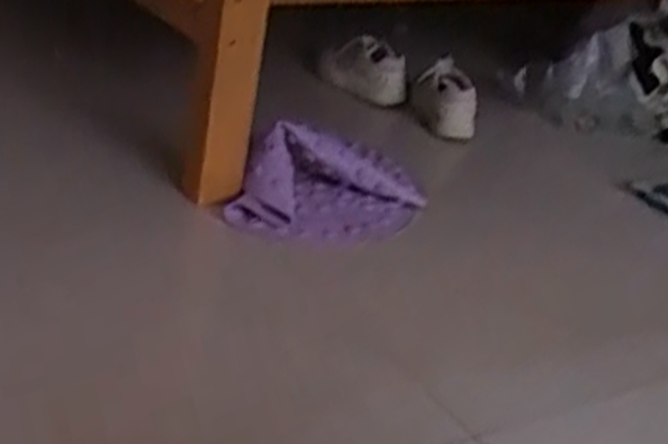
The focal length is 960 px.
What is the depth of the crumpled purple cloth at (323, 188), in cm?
151.1
